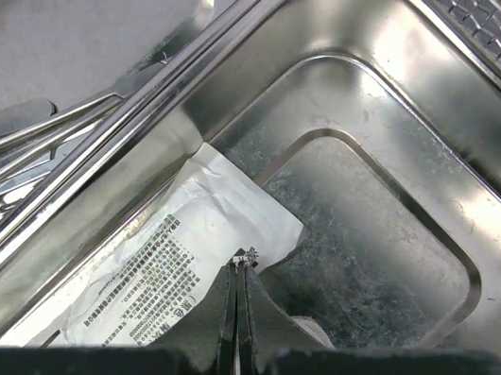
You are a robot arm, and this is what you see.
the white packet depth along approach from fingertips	2 cm
